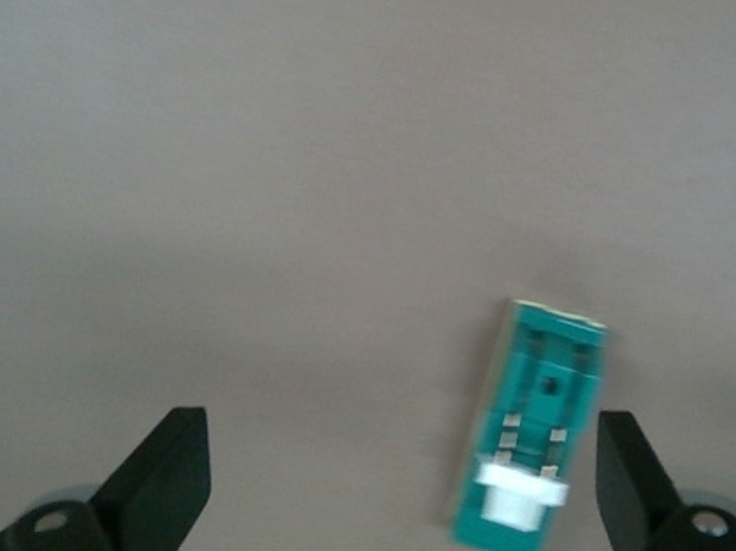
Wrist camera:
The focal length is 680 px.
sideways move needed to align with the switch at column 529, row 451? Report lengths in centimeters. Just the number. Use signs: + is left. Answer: -4.9
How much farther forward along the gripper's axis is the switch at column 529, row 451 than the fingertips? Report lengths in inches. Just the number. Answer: 5.5
